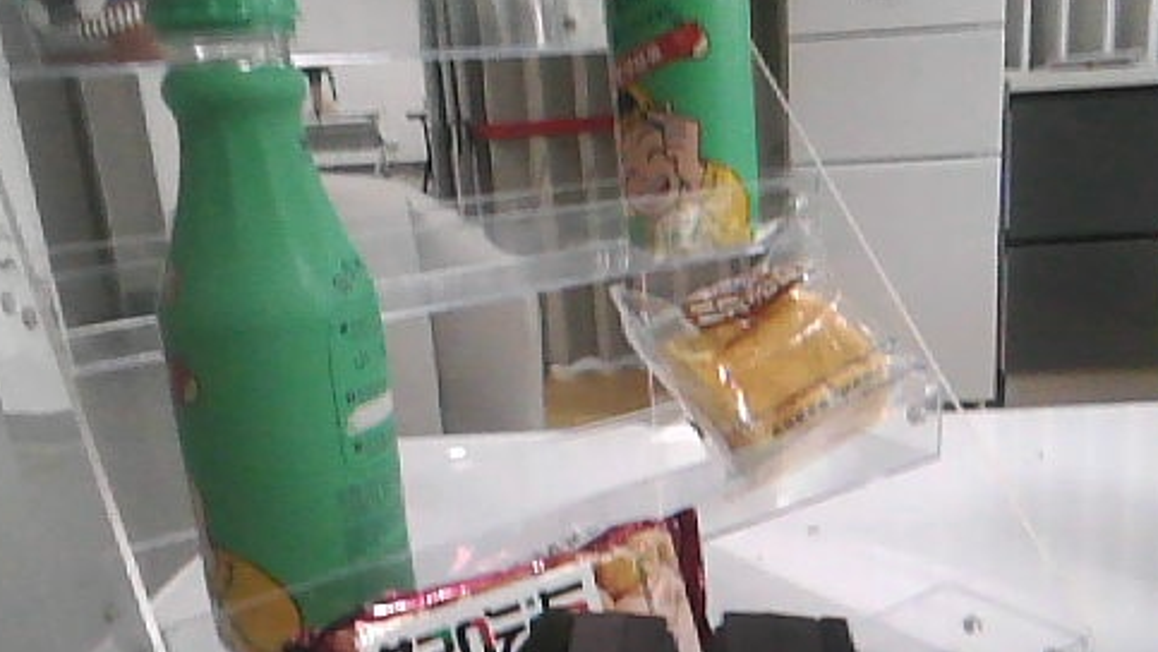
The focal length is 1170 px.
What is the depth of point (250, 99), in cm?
34.0
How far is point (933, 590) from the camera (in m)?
0.637
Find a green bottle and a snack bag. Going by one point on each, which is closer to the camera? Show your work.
Green bottle: at (269, 298), depth ≈ 34.9 cm
Snack bag: at (775, 375), depth ≈ 49.9 cm
Comparison: 34.9 < 49.9
Answer: green bottle
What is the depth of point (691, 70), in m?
0.521
